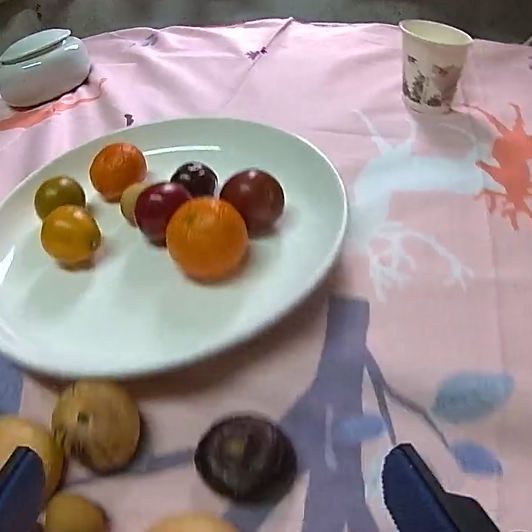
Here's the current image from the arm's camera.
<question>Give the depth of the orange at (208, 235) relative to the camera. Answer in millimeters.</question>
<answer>258 mm</answer>
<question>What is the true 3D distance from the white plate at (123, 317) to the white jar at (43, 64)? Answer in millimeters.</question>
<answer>458 mm</answer>
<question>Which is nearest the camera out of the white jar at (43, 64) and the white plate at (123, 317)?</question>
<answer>the white plate</answer>
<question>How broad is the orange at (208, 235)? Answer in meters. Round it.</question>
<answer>0.05 m</answer>
